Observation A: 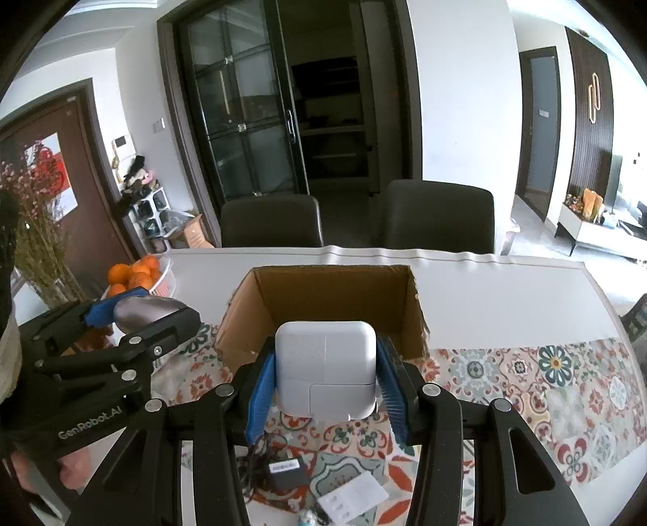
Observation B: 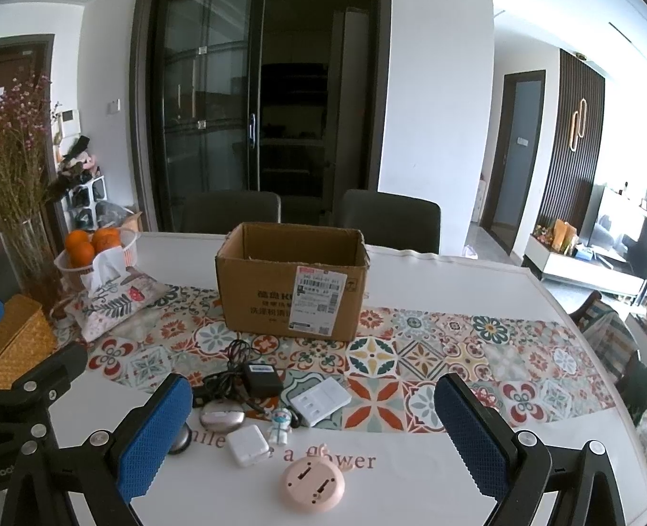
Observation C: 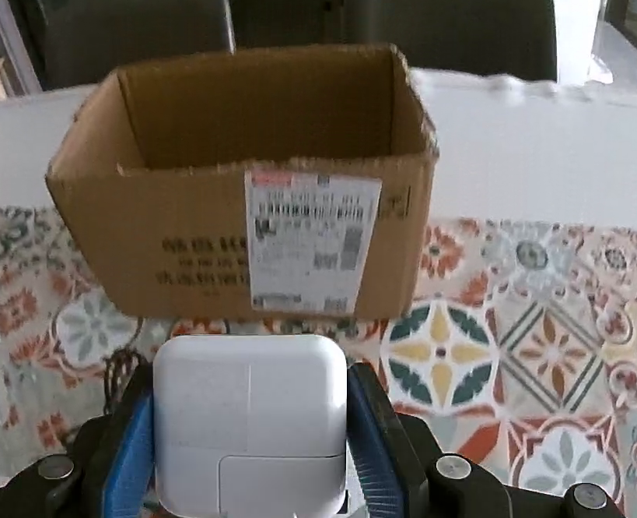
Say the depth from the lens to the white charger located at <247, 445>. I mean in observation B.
approx. 29.1 cm
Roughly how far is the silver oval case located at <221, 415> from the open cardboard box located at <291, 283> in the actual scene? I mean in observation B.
approx. 21.8 cm
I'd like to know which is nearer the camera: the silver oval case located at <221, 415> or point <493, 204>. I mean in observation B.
the silver oval case located at <221, 415>
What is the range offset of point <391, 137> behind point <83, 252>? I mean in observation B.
approx. 93.3 cm
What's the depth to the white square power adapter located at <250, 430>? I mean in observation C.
approx. 9.3 cm
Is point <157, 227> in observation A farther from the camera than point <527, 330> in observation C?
yes
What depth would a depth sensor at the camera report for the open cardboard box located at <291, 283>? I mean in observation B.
approx. 44.2 cm
